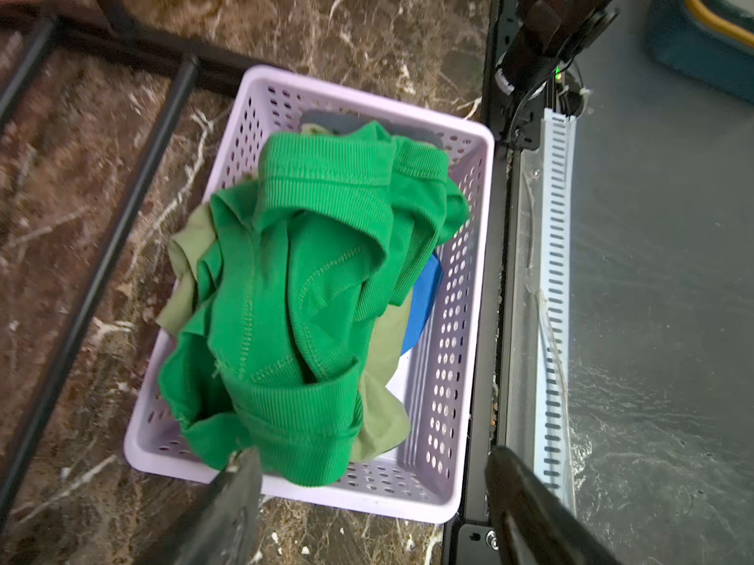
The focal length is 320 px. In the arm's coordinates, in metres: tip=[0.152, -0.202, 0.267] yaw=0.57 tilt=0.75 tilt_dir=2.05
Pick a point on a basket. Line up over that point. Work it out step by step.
Basket: pixel (408, 486)
Going straight down, the gripper lands at: (354, 414)
Offset right in the image: about 0.050 m
Offset up in the image: about -0.063 m
Image right, in the arm's axes = (cos(yaw), sin(yaw)) = (cos(0.57), sin(0.57)) = (0.842, 0.540)
Image up, in the arm's axes = (-sin(yaw), cos(yaw)) = (-0.540, 0.842)
Move = offset right * image right + offset up * image up = 0.050 * (0.842, 0.540) + (-0.063) * (-0.540, 0.842) = (0.076, -0.026) m
Target = tip + move = (0.152, -0.202) + (0.076, -0.026) = (0.228, -0.228) m
Length of the move = sqrt(0.076^2 + (-0.026)^2) = 0.080 m
Lined up before moving (within 0.02 m)? 0.080 >= 0.02, so no
